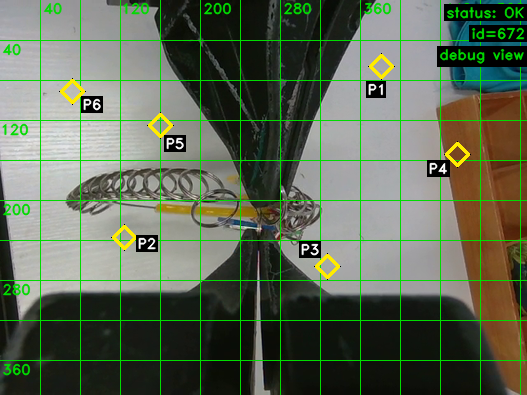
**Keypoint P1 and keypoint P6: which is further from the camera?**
keypoint P1

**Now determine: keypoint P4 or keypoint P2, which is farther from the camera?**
keypoint P4

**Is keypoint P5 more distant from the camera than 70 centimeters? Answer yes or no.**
no

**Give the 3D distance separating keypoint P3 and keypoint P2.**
approximately 19.1 centimeters

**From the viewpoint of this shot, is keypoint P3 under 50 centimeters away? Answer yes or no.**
yes

